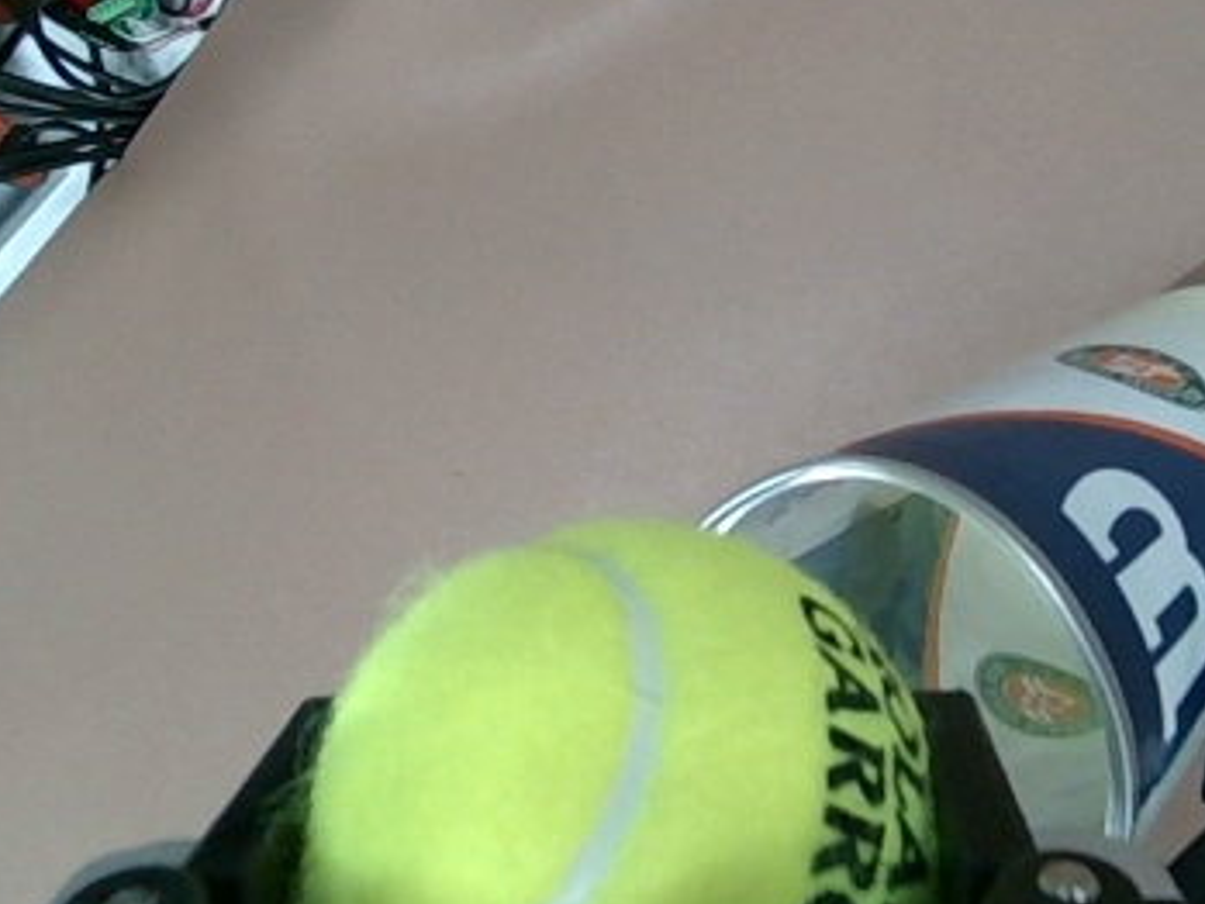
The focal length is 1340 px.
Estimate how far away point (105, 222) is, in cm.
58.7
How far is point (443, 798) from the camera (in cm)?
11.7
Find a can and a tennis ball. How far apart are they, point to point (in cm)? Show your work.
Can: pixel (1044, 546), depth: about 18.2 cm
Tennis ball: pixel (623, 805), depth: about 11.4 cm
Offset across the image: about 5.3 cm
Depth offset = 18.2 - 11.4 = 6.8 cm
Total distance = sqrt(offset across the image^2 + depth offset^2) = sqrt(5.3^2 + 6.8^2) = 8.6 cm
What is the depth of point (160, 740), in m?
0.622
